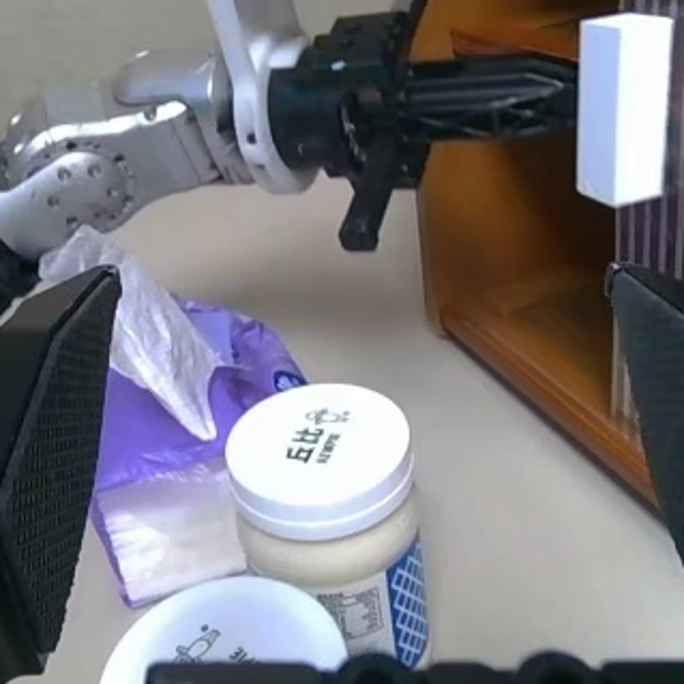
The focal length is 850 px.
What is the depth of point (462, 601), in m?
0.296
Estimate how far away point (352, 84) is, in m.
0.280
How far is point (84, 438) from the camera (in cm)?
9.1
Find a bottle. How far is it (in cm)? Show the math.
Location: (318, 455)
Edge pixels: (240, 538), (419, 519)
Size in the image = sqrt((419 - 240)^2 + (538 - 519)^2) = 180 px
Physical size: about 5.4 cm
Distance from the camera = focal length * physical size / size in the image = 850 * 5.4 / 180 = 25.5 cm
